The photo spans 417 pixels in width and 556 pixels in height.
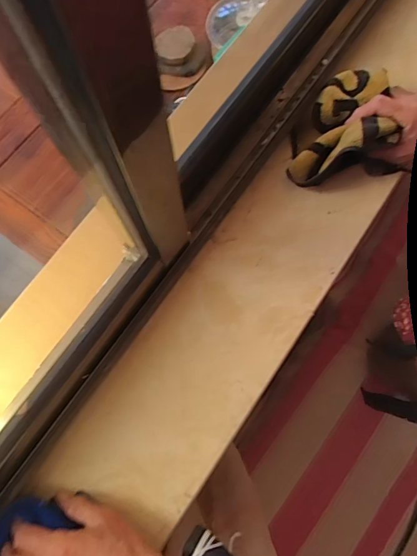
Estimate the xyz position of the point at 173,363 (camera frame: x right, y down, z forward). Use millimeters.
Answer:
(-39, 98, 448)

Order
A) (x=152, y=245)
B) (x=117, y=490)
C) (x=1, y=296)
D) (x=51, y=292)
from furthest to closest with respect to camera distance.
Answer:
(x=1, y=296) > (x=51, y=292) > (x=117, y=490) > (x=152, y=245)

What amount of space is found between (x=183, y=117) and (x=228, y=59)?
0.102 metres

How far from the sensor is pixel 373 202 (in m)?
0.495

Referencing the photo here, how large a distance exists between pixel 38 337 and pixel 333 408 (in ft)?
2.092

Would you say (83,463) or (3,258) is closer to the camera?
(83,463)

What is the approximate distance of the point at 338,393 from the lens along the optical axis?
2.812 feet

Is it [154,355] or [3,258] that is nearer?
[154,355]

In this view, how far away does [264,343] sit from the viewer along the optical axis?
0.454 metres

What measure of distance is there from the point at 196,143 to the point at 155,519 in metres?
0.397

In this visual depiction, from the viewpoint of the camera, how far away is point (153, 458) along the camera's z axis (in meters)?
0.427

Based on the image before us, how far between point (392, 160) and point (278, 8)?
0.838 ft

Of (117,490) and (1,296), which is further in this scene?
(1,296)

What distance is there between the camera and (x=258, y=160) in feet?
1.573

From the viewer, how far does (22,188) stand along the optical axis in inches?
31.05

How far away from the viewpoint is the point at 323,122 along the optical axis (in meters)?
0.504

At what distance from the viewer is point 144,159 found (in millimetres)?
452

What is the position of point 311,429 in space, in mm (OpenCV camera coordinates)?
(221, 324, 841)

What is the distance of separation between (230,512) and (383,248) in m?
0.664

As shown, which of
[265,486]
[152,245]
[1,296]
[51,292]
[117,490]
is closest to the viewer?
[152,245]

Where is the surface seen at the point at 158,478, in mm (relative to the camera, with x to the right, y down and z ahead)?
(-53, 214, 421)

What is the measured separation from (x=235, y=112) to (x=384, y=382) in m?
0.664

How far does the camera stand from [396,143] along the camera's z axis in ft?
1.529
